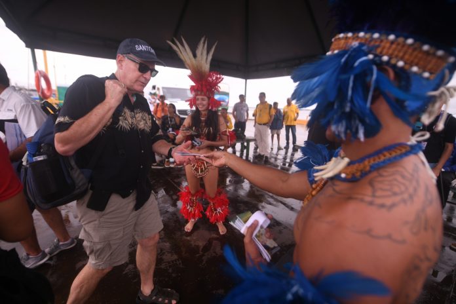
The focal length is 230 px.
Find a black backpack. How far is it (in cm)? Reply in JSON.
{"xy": [54, 171], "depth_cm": 85.7}
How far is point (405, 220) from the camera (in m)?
0.43
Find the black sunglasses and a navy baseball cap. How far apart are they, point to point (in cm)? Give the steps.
Black sunglasses: pixel (143, 67), depth ≈ 96.3 cm
Navy baseball cap: pixel (138, 50), depth ≈ 94.6 cm
Offset across the image ≈ 6.5 cm
Depth offset = 96.3 - 94.6 = 1.7 cm
Straight-line distance = √(offset across the image² + depth offset²) = √(6.5² + 1.7²) = 6.7 cm
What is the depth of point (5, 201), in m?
0.60
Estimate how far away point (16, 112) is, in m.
1.14
